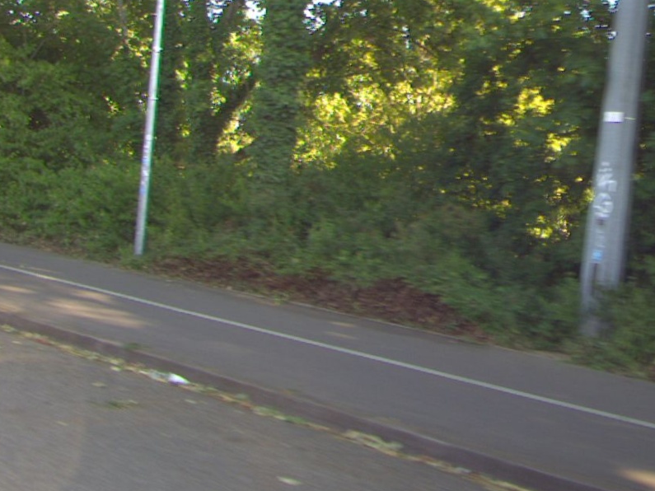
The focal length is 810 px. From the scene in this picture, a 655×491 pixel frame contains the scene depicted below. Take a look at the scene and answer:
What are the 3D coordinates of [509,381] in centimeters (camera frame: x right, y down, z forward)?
(175, 127, 774)

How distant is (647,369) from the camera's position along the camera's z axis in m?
8.27

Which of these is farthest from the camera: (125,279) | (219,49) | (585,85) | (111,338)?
(219,49)

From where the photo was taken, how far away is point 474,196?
16.8 meters

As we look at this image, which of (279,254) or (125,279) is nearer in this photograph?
(279,254)

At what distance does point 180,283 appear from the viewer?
13.2m

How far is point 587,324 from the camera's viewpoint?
9.58 metres

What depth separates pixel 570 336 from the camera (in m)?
9.58

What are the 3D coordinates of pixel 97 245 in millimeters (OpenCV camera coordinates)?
(-3824, 8, 15280)

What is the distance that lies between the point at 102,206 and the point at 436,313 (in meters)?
7.78

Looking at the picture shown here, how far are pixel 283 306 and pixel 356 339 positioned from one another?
2453mm

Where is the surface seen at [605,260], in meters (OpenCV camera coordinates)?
(3.36, 0.19, 9.51)

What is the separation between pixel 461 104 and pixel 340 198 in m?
2.60

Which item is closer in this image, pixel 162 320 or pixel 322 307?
pixel 162 320

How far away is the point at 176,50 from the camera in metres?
19.5

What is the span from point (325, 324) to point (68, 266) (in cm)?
565

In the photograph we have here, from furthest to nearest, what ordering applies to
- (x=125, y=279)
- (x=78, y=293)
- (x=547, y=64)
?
(x=125, y=279)
(x=547, y=64)
(x=78, y=293)

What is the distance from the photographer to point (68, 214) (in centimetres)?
1640

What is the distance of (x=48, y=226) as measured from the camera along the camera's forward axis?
53.7ft

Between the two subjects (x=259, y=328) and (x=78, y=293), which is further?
(x=78, y=293)

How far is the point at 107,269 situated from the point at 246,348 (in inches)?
251

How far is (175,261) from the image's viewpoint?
13.8m

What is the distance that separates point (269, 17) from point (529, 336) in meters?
6.48
